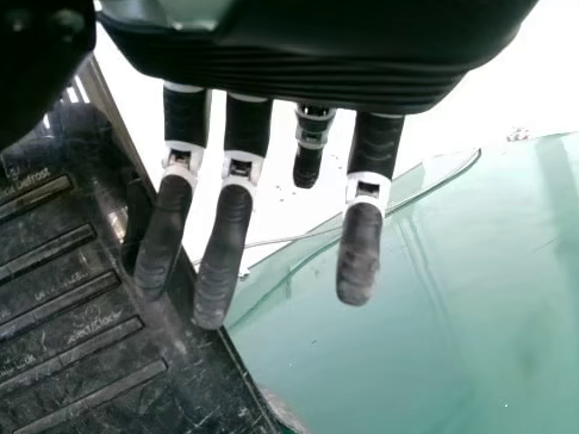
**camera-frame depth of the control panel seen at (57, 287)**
5.1 inches

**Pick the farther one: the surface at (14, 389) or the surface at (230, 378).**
the surface at (230, 378)

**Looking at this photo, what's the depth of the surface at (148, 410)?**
5.5 inches

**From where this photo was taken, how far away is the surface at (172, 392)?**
5.6 inches

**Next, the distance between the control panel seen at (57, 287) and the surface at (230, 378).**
2.7 inches

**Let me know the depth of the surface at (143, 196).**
5.5 inches

